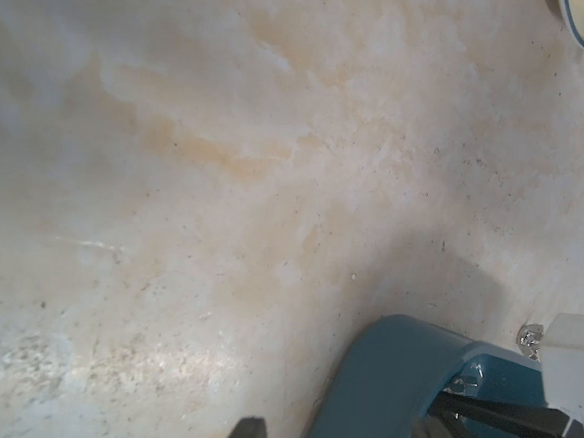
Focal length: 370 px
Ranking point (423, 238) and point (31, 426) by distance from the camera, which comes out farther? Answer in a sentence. Comparing how far point (423, 238) and point (31, 426) are from the camera, the farther is point (423, 238).
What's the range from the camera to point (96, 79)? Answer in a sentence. Point (96, 79) has a depth from the camera of 12.1 cm.
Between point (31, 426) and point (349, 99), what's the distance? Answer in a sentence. The estimated distance from point (349, 99) to point (31, 426) is 17.7 cm.
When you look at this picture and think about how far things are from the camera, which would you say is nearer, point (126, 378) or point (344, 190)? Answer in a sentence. Comparing point (126, 378) with point (344, 190), the nearer to the camera is point (126, 378).
